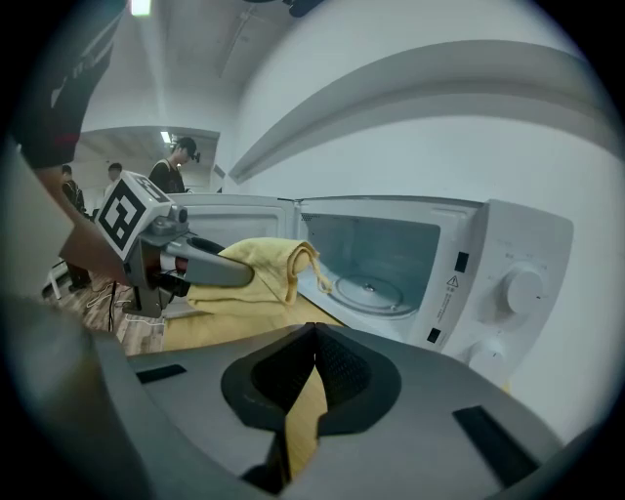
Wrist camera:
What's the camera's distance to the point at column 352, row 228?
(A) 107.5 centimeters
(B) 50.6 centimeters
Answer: (B) 50.6 centimeters
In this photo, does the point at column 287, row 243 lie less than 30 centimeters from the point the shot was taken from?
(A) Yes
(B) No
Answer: (A) Yes
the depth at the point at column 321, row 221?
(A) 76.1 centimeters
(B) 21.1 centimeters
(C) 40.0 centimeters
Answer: (C) 40.0 centimeters
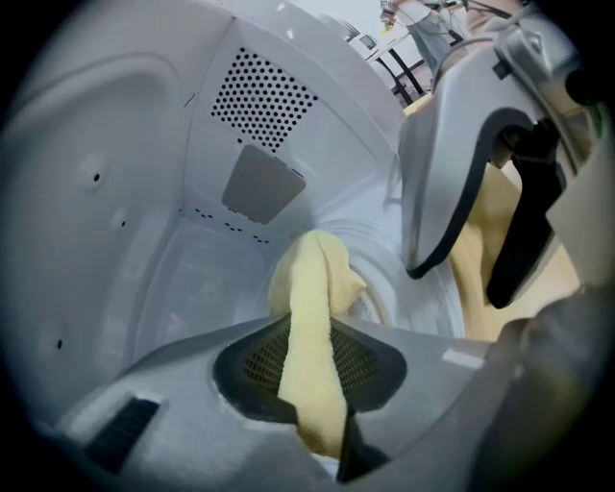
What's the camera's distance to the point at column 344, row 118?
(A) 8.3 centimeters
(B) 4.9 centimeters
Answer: (A) 8.3 centimeters
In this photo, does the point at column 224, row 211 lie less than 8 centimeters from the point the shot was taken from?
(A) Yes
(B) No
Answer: (B) No
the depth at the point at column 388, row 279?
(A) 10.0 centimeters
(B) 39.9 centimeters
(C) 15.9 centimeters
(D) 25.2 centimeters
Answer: (A) 10.0 centimeters
